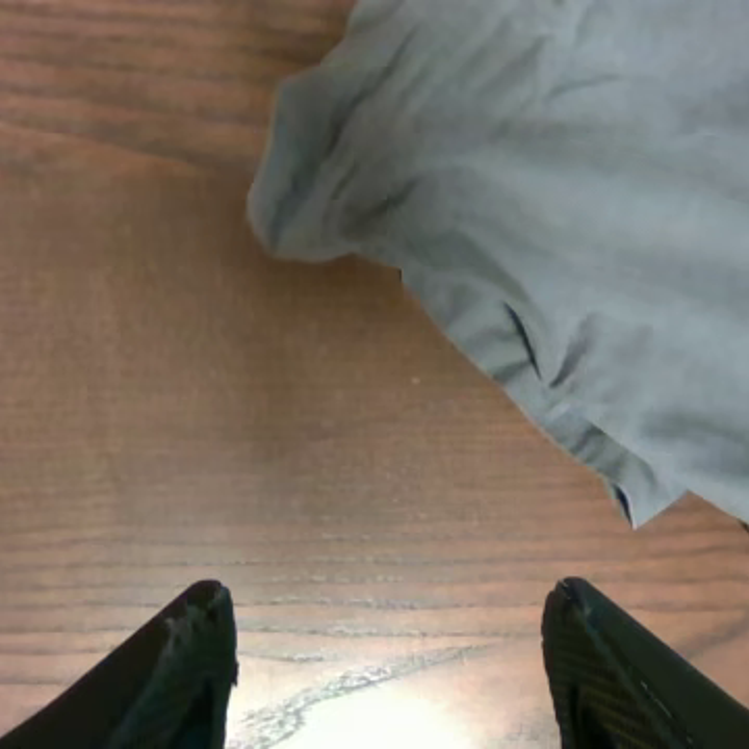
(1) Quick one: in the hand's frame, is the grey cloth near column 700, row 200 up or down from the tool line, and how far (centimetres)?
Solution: Up by 1.6 centimeters.
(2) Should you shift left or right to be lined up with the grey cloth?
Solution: Right.
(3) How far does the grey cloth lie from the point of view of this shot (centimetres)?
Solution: 27.1 centimeters.
